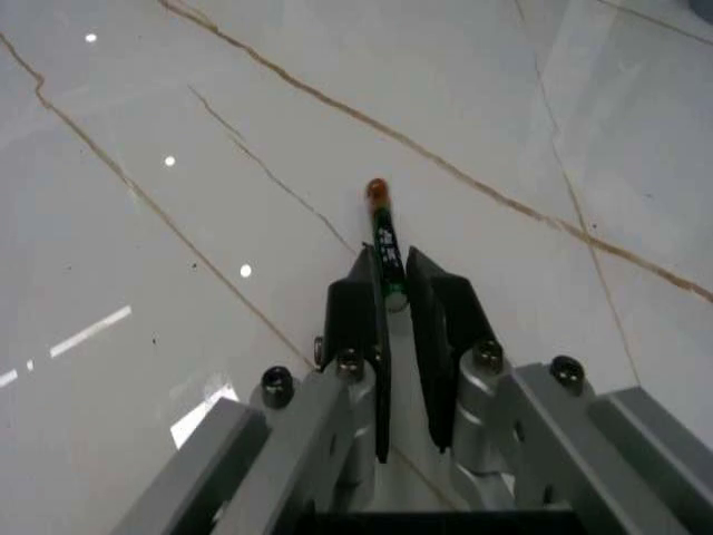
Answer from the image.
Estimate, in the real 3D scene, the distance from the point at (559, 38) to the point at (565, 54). 16 mm
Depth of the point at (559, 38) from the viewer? 245 mm
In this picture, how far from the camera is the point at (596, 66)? 231 mm
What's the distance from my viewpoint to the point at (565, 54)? 236 mm
